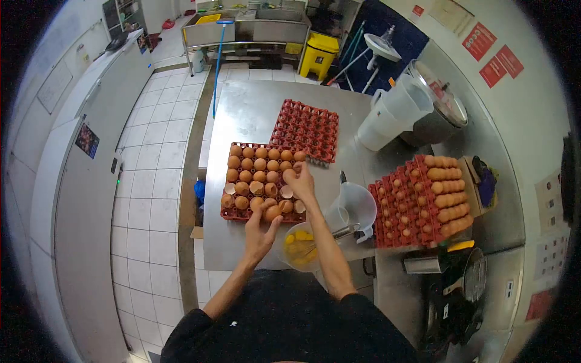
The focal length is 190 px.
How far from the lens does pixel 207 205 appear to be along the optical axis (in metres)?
0.647

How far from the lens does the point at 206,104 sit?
169.1 centimetres

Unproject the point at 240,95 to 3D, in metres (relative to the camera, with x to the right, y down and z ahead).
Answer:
(-0.259, -0.430, 0.851)

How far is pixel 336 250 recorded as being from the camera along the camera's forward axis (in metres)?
0.427

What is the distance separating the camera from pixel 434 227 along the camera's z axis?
42.2cm

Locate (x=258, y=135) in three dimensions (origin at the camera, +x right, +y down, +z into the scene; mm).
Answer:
(-141, -193, 772)

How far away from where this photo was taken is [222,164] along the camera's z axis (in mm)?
697

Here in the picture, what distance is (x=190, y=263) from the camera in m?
1.222

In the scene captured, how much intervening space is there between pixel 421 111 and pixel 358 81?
166.8 centimetres

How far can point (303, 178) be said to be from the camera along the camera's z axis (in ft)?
1.704

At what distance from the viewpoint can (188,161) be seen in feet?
4.946

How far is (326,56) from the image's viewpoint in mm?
1835

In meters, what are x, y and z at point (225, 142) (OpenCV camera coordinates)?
(-0.283, -0.162, 0.753)

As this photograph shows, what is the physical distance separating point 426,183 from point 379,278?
465 millimetres

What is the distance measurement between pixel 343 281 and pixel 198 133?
170.9 centimetres

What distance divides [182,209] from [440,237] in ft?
5.479

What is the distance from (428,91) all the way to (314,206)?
2.522 ft

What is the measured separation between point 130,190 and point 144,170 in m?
0.245
